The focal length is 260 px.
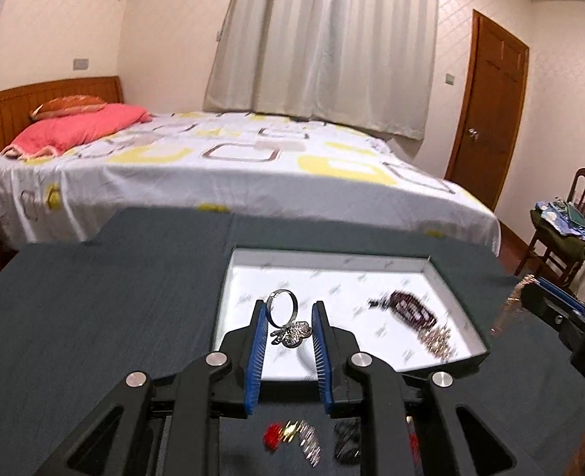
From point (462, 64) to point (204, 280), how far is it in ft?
8.219

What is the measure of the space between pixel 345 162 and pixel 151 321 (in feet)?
2.211

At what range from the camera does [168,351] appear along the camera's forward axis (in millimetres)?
245

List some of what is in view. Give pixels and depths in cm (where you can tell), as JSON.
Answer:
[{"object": "white-lined jewelry tray", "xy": [325, 268], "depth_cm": 40.4}, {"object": "black cord", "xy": [347, 442]}, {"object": "silver brooch", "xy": [310, 444], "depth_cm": 17.8}, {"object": "dark grey table", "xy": [98, 311], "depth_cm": 26.5}, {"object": "silver ring", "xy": [287, 321]}, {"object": "chair", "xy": [573, 247]}]

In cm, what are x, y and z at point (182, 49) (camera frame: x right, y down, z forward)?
(-84.2, -146.4, 153.5)

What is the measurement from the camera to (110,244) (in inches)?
15.39

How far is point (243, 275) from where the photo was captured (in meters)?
0.370

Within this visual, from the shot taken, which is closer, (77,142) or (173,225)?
(173,225)

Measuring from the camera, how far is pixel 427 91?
5.408 ft

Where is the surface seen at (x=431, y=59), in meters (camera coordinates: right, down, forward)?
(1.082, -1.405, 1.506)

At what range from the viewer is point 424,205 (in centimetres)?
61.7

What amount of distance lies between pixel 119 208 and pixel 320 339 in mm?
685

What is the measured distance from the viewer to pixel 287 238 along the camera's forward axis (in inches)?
20.41

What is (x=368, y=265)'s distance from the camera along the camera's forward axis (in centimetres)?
40.9

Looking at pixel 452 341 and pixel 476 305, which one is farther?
pixel 476 305

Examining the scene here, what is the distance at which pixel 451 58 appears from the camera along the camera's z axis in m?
1.522

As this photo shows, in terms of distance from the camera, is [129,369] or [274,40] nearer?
[129,369]

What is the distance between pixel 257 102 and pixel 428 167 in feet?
4.963
